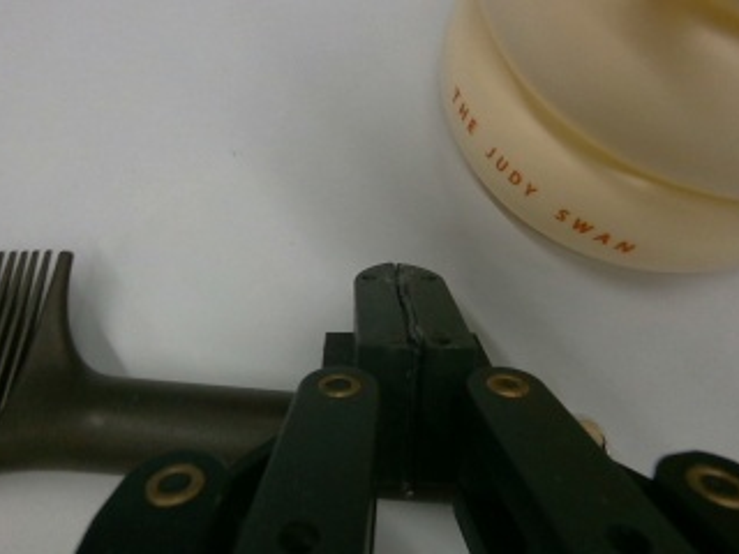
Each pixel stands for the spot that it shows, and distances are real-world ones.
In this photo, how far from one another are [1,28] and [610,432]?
195 millimetres

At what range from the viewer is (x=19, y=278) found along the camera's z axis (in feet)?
0.377

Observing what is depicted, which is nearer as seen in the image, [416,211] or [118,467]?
[118,467]

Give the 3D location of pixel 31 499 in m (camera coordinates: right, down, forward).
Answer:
(-0.070, 0.046, 0.100)

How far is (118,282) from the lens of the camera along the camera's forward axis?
4.62 inches

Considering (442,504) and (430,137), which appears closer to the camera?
(442,504)

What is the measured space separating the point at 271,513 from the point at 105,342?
8.3 cm

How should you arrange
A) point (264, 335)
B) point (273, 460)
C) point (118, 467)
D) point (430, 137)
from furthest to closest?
point (430, 137) → point (264, 335) → point (118, 467) → point (273, 460)

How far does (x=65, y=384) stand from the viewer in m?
0.103

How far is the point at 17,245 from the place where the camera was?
11.9cm

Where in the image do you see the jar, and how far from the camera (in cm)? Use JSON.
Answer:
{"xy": [650, 128], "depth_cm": 8.0}

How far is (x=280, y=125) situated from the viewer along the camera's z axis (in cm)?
13.6

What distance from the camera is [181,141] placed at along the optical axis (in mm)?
132

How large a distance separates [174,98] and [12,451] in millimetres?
95

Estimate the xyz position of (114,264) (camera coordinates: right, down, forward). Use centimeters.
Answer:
(-6.2, -0.3, 11.9)

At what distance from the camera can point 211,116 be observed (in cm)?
13.6

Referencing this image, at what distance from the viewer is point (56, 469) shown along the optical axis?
0.101 m
